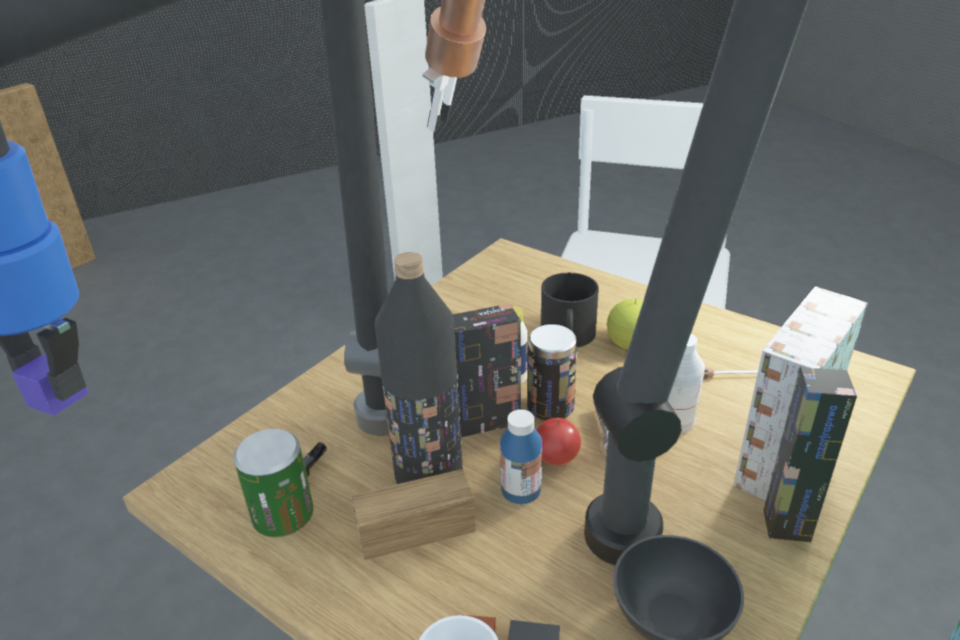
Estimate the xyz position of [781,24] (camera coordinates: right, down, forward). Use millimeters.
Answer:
(219, -215, 556)

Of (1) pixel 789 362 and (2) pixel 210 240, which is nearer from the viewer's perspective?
(1) pixel 789 362

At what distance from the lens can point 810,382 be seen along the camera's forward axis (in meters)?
0.766

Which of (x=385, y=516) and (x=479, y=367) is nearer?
(x=385, y=516)

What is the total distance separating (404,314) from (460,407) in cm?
23.0

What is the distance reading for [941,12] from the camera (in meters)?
3.506

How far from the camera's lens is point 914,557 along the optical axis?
1.790 meters

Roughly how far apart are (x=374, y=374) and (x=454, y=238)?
2.227 m

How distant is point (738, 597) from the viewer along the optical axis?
0.761 meters

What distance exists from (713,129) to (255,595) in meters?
0.662

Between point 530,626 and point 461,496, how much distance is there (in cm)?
17.5

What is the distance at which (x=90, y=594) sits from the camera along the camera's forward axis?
1.776 m

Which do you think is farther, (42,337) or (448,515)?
(448,515)

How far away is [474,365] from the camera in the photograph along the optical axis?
3.177 feet

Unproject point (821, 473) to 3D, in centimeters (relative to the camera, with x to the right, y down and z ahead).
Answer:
(36.1, 16.2, 80.8)

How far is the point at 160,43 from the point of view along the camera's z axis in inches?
127.11

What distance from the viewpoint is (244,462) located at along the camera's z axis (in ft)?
2.778
